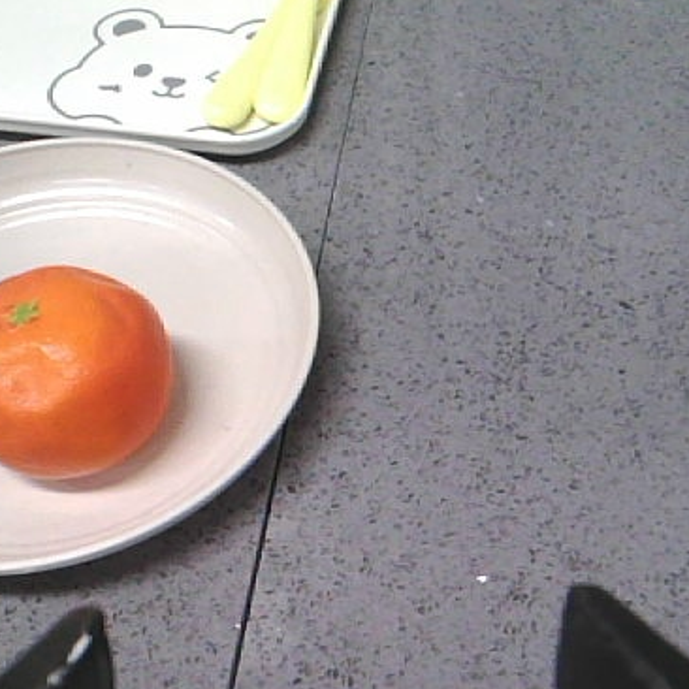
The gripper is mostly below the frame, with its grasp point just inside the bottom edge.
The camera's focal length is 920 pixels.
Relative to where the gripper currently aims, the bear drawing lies 9.3 centimetres left and 6.4 centimetres up.
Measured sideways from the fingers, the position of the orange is 8.6 centimetres left.
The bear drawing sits 45.4 centimetres from the camera.
